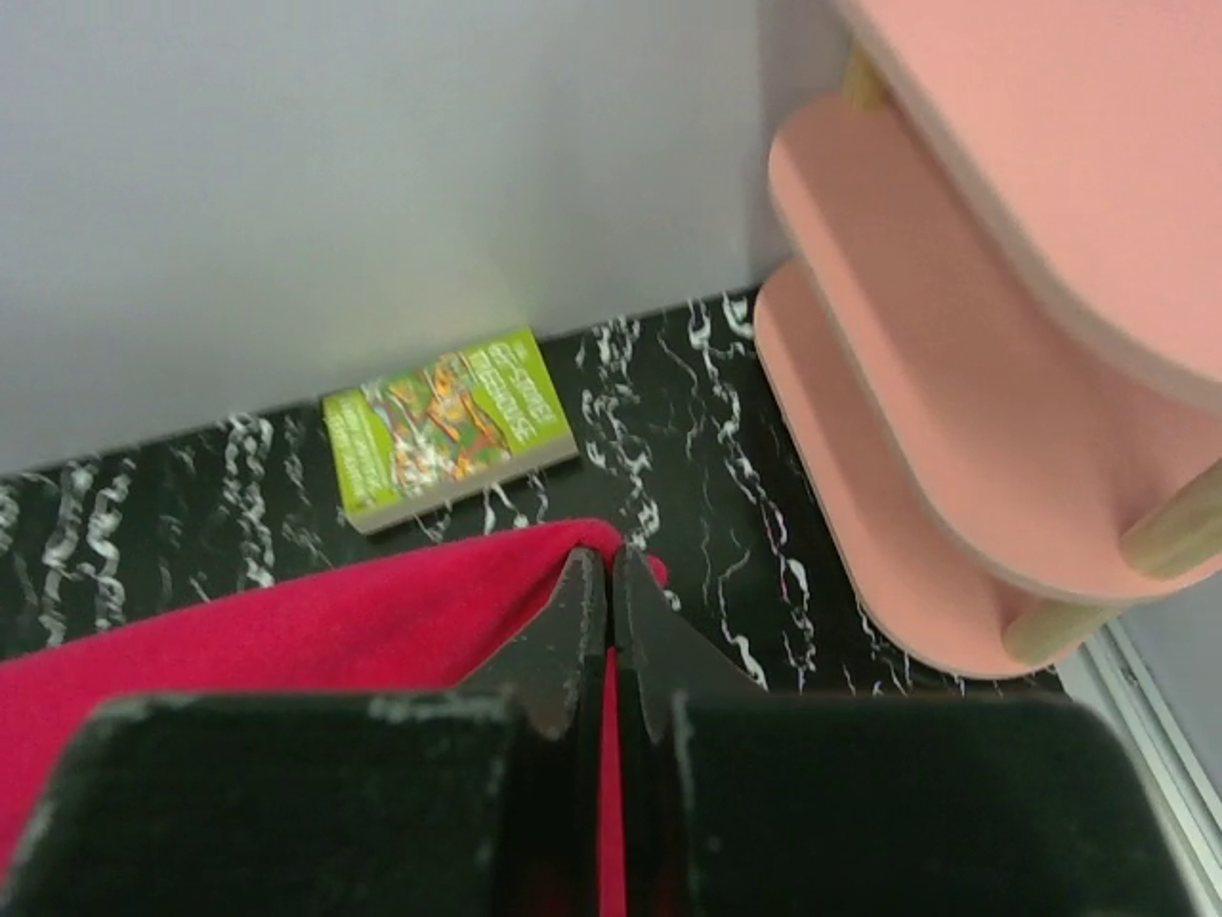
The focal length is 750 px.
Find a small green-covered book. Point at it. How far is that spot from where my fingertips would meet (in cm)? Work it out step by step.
Where the fingertips would meet: at (609, 564), depth: about 14.9 cm
Small green-covered book: at (443, 421), depth: about 64.5 cm
Ahead = object depth - fingertip depth = 64.5 - 14.9 = 49.6 cm
Right of the fingertips: about -14.9 cm
Down from the fingertips: about -5.8 cm
Total distance = sqrt(ahead^2 + right^2 + down^2) = sqrt(49.6^2 + (-14.9)^2 + (-5.8)^2) = 52.1 cm
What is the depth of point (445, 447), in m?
0.63
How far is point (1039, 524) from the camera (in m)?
0.37
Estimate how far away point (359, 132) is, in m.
0.48
